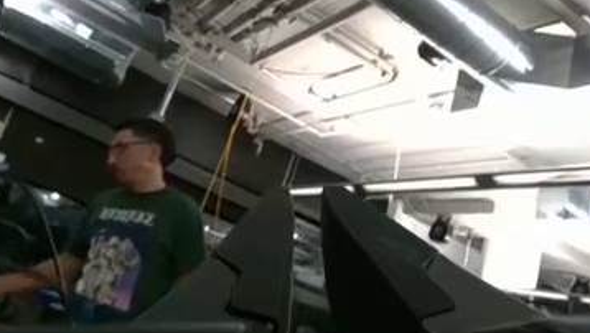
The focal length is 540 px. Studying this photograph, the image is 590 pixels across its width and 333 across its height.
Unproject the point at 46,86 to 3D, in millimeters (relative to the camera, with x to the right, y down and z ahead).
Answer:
(-2104, -676, 4376)

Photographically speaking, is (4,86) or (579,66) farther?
(4,86)

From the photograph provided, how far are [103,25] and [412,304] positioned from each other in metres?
3.795

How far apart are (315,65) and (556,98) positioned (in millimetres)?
1698

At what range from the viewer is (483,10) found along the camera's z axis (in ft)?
7.987

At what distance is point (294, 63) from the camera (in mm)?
3908

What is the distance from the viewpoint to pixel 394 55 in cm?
348.8

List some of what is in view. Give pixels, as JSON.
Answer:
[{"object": "person", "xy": [126, 241]}]

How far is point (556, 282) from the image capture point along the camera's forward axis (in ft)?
17.250

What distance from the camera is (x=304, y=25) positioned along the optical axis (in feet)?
11.226

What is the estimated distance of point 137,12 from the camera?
133.32 inches

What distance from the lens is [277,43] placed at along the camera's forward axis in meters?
3.725

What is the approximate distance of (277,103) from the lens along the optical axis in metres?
4.395

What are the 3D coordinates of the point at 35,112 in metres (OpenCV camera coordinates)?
(-2.182, -0.449, 4.348)

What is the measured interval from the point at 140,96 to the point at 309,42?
6.312 feet

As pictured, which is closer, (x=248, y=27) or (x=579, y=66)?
(x=579, y=66)

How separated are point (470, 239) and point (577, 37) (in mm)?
2946

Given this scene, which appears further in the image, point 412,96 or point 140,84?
point 140,84
